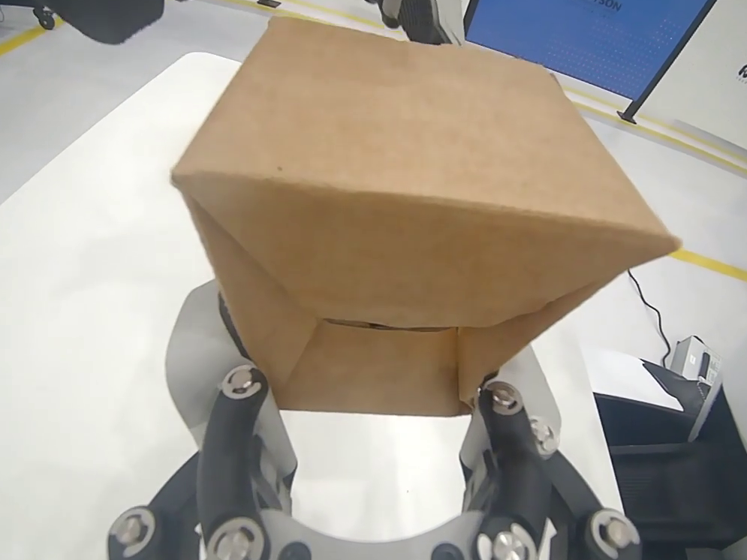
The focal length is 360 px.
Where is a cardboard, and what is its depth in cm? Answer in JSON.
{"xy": [398, 211], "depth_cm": 5.1}
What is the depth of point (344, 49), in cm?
8.3
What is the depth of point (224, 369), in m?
0.09
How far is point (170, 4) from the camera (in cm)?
218.1
